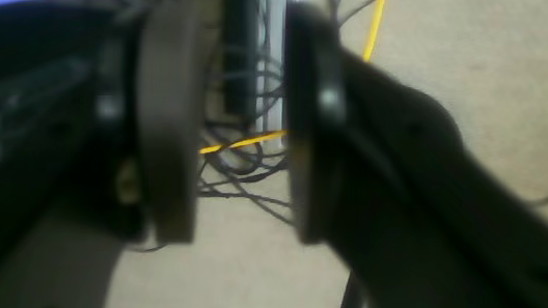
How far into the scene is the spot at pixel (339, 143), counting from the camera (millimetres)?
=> 89 millimetres
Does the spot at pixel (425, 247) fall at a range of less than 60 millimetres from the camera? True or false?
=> False
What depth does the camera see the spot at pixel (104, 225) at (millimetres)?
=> 93 millimetres
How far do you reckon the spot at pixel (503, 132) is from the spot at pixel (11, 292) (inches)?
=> 34.1 inches
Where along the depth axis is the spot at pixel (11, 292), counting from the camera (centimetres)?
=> 6.3 centimetres
